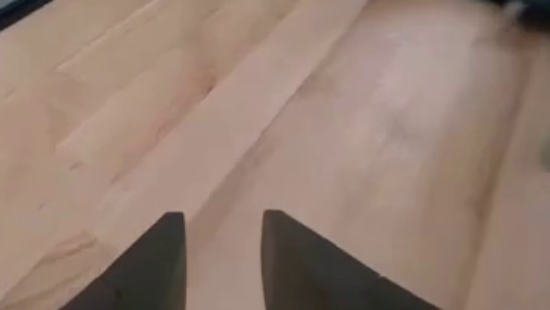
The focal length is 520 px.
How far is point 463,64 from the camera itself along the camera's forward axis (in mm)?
426

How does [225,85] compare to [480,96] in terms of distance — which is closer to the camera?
[225,85]

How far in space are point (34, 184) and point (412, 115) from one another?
0.817 feet

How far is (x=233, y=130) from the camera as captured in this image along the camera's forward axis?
32.2 cm

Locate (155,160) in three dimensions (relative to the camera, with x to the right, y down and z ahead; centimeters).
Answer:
(-6.9, 0.3, 29.1)

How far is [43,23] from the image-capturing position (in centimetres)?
34.7

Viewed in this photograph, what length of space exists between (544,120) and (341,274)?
369mm

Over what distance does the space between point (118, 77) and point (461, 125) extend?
233 millimetres

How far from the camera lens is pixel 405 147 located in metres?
0.349

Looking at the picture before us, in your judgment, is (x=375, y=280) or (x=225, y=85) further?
(x=225, y=85)

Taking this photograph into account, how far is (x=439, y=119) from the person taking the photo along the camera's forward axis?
0.375 m

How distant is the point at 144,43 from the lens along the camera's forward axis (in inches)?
14.07

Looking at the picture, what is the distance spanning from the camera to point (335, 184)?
1.028 feet

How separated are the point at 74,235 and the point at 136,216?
34mm

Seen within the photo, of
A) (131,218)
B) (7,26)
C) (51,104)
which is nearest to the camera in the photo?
(131,218)

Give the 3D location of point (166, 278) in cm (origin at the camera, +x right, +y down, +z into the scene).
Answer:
(-1.5, 1.8, 7.2)

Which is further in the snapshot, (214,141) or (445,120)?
(445,120)

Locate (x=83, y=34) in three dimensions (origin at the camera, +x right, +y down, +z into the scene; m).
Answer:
(-0.136, -0.086, 0.349)

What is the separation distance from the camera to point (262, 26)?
15.88 inches

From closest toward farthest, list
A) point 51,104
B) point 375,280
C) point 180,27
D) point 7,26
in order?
point 375,280 < point 51,104 < point 7,26 < point 180,27

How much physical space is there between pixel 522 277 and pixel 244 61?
0.690 ft

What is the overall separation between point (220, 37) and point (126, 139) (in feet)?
0.409

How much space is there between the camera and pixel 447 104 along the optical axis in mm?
388
